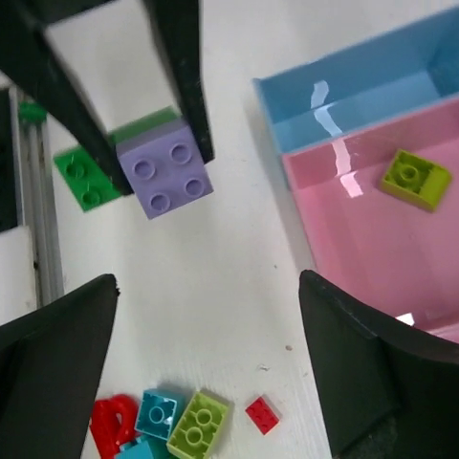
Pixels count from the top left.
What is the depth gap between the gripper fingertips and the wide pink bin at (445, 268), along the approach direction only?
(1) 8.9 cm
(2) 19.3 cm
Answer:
(1) 8.9 cm
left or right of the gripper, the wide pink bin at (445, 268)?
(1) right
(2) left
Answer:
(1) right
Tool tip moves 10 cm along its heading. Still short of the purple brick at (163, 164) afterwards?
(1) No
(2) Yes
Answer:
(1) No
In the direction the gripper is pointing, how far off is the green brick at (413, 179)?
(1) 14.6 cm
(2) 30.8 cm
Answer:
(1) 14.6 cm
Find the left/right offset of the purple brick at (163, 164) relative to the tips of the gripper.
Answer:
1.8 cm left
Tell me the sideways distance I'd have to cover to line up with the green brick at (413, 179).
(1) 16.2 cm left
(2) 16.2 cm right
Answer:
(2) 16.2 cm right
